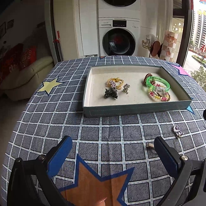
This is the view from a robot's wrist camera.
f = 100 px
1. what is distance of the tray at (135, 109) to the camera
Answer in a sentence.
Its depth is about 20.2 centimetres.
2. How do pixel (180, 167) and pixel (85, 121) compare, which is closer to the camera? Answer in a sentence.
That's pixel (180, 167).
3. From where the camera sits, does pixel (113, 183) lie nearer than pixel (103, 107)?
Yep
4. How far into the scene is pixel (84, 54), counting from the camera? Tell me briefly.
About 140.9 centimetres.
